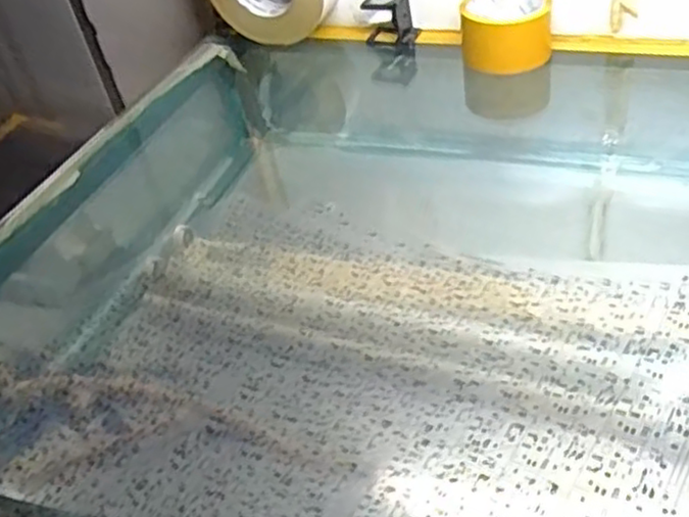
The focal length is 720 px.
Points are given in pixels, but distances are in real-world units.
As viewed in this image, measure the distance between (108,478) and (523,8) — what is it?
23.84 inches

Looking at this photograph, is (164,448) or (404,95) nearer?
(164,448)

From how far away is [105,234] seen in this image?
87.3cm

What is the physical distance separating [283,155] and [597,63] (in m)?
0.448

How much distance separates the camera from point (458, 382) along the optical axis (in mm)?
363

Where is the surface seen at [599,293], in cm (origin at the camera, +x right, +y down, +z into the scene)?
(12.5, 1.7, 34.4)

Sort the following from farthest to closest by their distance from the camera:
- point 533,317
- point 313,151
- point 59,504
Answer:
point 313,151, point 59,504, point 533,317

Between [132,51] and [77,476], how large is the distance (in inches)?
31.68

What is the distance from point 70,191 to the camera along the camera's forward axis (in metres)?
0.711

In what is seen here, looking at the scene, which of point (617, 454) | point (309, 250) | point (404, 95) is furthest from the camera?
point (404, 95)

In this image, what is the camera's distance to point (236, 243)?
1.886 ft

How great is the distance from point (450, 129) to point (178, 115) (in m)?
0.336

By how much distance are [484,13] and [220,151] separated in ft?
1.351

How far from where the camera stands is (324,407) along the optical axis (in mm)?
420

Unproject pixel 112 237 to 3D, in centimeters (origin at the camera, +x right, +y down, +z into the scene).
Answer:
(-26.5, -2.5, 88.2)

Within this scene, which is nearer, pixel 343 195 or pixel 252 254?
pixel 252 254

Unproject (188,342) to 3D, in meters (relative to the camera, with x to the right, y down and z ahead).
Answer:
(-0.104, 0.057, 0.511)

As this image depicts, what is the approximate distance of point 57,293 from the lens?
32.12 inches

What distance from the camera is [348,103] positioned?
0.935 meters

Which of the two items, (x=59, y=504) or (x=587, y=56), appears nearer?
(x=59, y=504)

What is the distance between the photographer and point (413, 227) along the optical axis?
1071mm

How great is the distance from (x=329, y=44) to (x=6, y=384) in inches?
22.13

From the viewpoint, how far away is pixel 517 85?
0.788 metres
